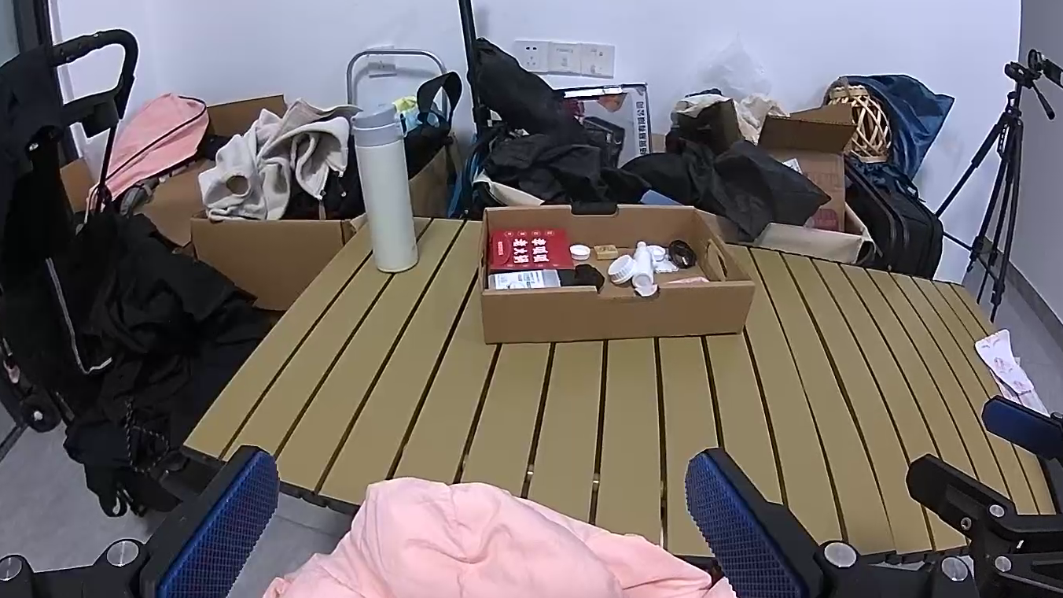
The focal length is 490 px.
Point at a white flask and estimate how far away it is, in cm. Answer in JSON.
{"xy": [386, 192], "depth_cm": 60.1}
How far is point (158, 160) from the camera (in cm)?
109.6
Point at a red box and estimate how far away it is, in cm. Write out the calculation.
Pixel: (529, 249)
Opposite edges: (489, 250), (569, 248)
Size in the image = √((569 - 489)² + (250 - 248)²) = 80 px
Physical size ≈ 10.5 cm
Distance from the camera = focal length × physical size / size in the image = 490 × 10.5 / 80 = 64.3 cm
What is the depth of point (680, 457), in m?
0.394
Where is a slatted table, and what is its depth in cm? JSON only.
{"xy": [563, 408], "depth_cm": 45.5}
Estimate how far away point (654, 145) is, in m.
1.113
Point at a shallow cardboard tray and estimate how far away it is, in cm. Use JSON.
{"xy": [614, 302], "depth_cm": 49.6}
